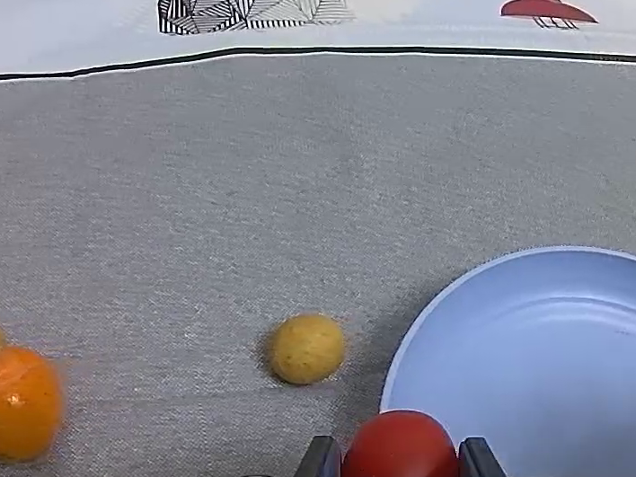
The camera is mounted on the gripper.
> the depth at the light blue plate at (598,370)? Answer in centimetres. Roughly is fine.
It's about 29 cm away.
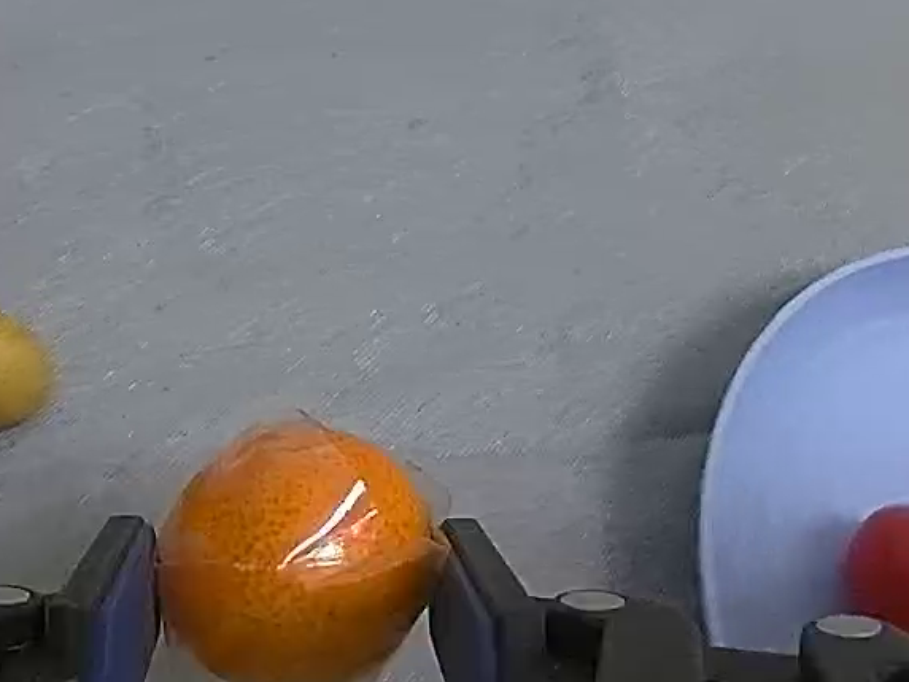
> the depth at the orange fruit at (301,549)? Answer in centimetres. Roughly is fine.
It's about 14 cm away.
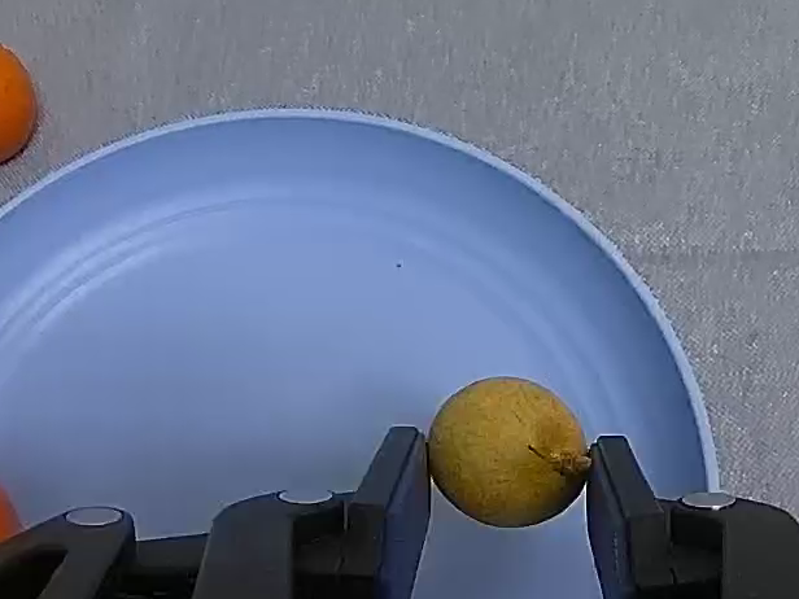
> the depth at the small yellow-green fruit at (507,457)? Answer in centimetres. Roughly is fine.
It's about 14 cm away.
